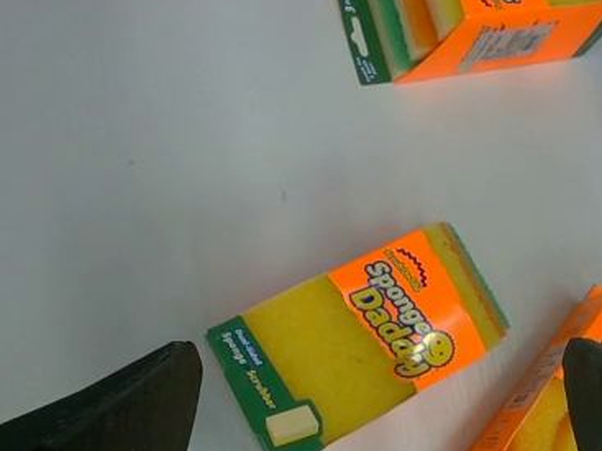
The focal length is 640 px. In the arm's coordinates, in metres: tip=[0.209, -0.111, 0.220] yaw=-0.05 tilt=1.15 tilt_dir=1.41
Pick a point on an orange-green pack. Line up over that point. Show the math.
Orange-green pack: pixel (328, 355)
Going straight down, the gripper lands at: (309, 399)
Offset right in the image ≈ 0.008 m
Offset up in the image ≈ 0.020 m
Image right, in the arm's axes = (cos(yaw), sin(yaw)) = (cos(-0.05), sin(-0.05)) = (0.999, -0.050)
Image up, in the arm's axes = (-sin(yaw), cos(yaw)) = (0.050, 0.999)
Move = offset right × image right + offset up × image up = 0.008 × (0.999, -0.050) + 0.020 × (0.050, 0.999) = (0.009, 0.020) m
Goal = tip + move = (0.209, -0.111) + (0.009, 0.020) = (0.218, -0.091) m
Length of the move = √(0.009² + 0.020²) = 0.022 m
Already lined up (within 0.02 m)? 0.022 ≥ 0.02, so no
